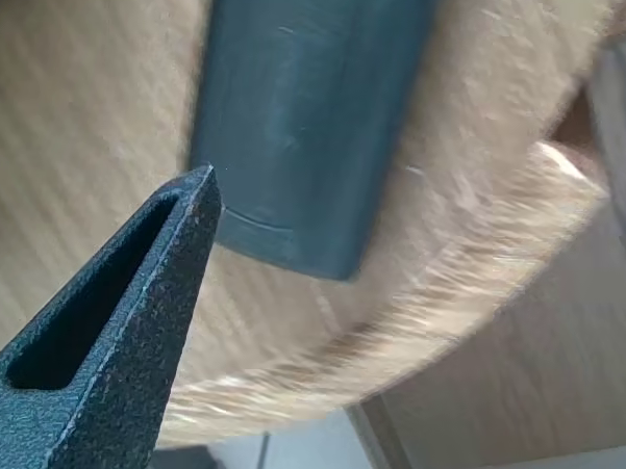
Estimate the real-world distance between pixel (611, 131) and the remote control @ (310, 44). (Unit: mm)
653
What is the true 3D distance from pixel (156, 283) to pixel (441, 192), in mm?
90
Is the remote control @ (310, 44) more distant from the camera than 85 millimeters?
yes
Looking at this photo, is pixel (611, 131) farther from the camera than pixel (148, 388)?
yes
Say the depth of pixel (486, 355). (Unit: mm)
841
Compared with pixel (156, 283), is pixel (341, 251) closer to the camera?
no
